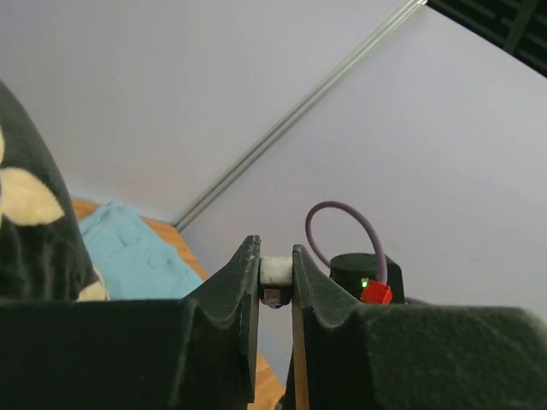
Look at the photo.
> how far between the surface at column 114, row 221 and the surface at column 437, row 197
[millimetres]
701 mm
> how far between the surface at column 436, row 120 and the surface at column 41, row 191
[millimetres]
827 mm
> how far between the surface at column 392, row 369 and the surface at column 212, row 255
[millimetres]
935 mm
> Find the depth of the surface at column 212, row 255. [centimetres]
94 cm
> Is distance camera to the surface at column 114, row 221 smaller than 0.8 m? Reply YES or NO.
YES
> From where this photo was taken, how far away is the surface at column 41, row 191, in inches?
12 in
